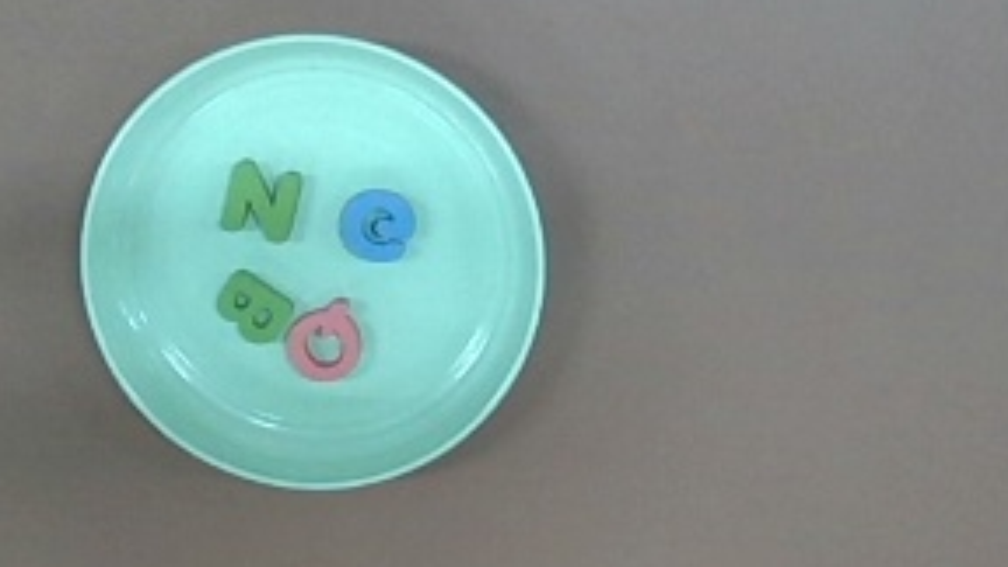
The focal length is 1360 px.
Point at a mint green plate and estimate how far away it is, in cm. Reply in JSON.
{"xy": [313, 232], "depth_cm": 59.7}
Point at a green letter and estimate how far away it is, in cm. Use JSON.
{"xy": [253, 197], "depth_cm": 59.3}
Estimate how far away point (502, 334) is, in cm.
59.2
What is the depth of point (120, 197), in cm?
58.0
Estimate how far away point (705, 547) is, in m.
0.625
